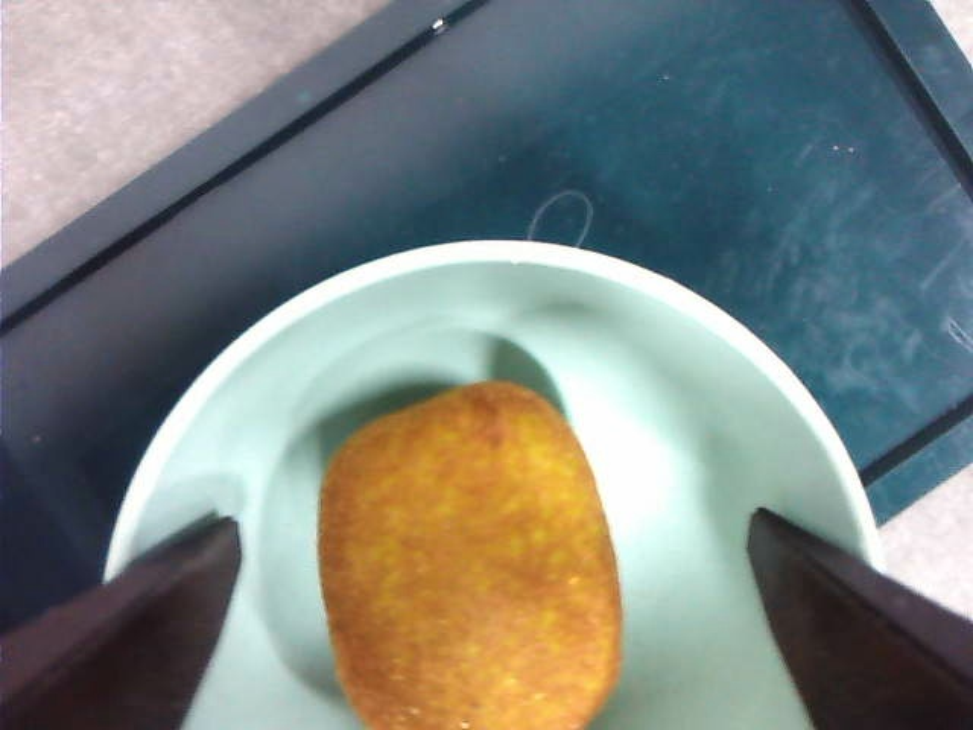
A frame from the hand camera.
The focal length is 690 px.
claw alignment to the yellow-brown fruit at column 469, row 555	Left 6mm, then down 1mm.
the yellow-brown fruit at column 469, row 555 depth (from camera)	119mm.
